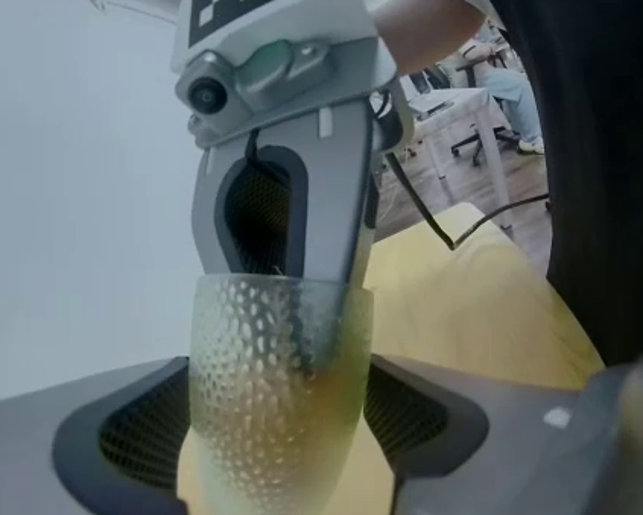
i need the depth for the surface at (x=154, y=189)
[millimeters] 476mm.
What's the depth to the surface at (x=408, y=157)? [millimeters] 2509mm.
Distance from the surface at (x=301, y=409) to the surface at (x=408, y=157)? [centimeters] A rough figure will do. 291cm.
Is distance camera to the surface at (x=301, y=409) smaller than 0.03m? No.
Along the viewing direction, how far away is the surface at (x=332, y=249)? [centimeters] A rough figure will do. 8cm.
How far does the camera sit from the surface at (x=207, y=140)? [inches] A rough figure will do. 4in.
